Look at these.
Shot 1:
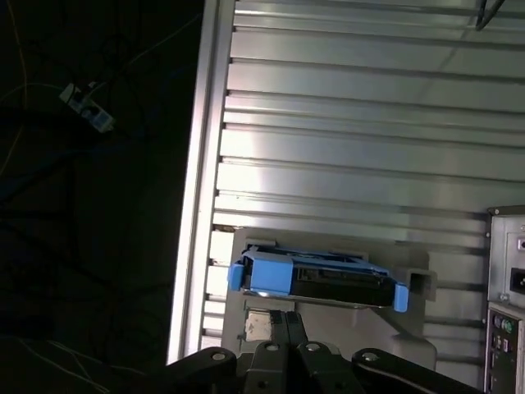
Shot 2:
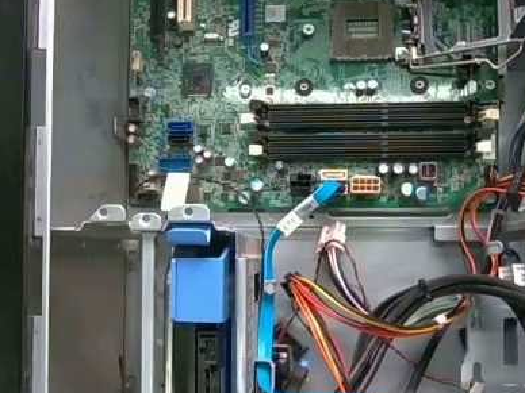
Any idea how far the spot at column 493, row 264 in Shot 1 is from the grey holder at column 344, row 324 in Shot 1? 0.17 metres.
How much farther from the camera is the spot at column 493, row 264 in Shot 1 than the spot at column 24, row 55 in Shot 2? 0.13 metres.
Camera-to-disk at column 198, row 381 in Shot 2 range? 0.22 metres.
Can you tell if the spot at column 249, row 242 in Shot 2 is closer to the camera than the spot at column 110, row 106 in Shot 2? Yes.
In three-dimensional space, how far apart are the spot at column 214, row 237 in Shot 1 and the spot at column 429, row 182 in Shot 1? 0.25 metres.
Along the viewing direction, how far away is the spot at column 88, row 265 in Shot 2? 0.31 metres.
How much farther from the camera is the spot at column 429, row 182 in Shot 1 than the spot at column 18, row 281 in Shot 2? 0.16 metres.
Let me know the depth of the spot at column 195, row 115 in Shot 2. 0.37 metres.
